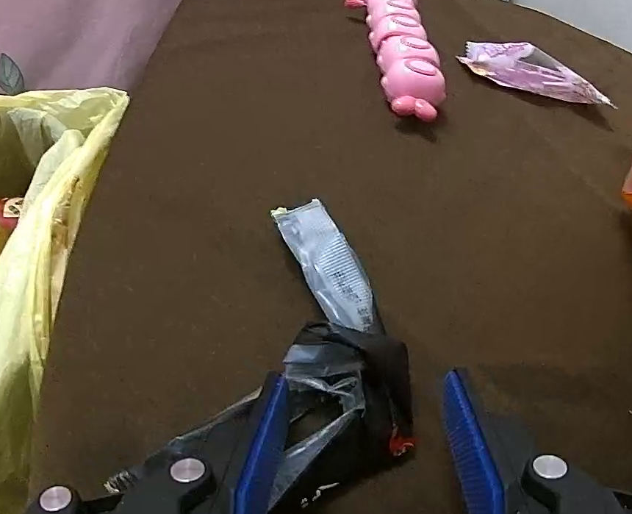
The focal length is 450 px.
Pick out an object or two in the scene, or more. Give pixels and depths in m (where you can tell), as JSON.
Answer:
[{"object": "crumpled clear-and-black wrapper", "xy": [346, 395]}, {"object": "pink caterpillar toy", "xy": [404, 43], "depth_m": 0.219}, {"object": "brown table", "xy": [514, 263], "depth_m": 0.173}, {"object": "grey foil wrapper", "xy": [328, 263], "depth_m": 0.140}, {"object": "pink-purple sachet", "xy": [536, 76], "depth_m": 0.249}, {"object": "yellow-lined trash bag", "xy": [23, 219], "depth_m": 0.165}]

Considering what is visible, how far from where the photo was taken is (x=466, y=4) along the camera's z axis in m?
0.333

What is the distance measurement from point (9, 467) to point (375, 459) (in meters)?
0.142

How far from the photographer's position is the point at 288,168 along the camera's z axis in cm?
18.3

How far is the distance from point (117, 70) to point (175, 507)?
493mm

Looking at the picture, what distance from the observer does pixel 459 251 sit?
0.172 metres

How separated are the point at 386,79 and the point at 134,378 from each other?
6.92 inches

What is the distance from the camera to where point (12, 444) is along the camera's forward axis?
0.133m

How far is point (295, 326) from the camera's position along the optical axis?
0.144 metres

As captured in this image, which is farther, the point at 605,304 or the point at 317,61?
the point at 317,61

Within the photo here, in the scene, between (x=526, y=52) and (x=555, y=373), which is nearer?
(x=555, y=373)

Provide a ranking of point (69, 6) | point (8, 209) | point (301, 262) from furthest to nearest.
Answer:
point (69, 6), point (8, 209), point (301, 262)

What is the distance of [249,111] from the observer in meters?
0.201

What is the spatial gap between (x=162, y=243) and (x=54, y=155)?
94 millimetres

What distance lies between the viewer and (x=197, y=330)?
138mm

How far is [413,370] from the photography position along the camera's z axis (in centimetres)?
14.1

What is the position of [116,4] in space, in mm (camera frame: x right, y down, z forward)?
(-209, -256, 377)

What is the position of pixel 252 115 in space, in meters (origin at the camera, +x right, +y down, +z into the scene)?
(-0.030, -0.065, 0.200)
